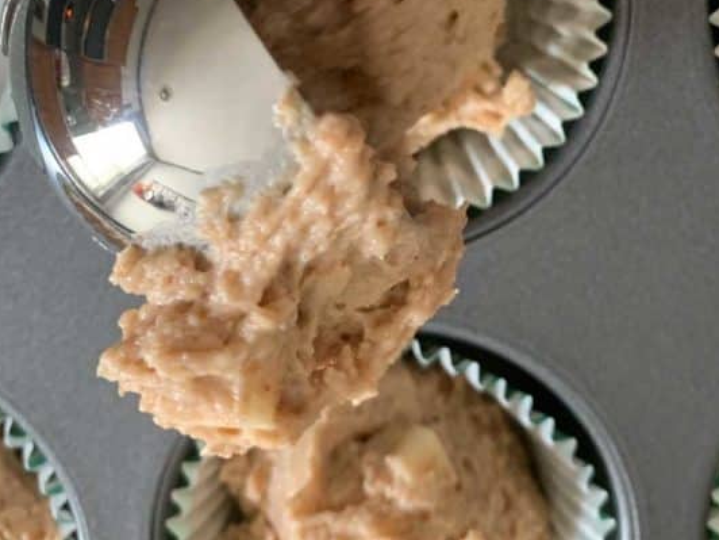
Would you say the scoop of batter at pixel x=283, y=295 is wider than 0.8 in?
yes
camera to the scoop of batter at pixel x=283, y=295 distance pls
Depth: 9.4 in.
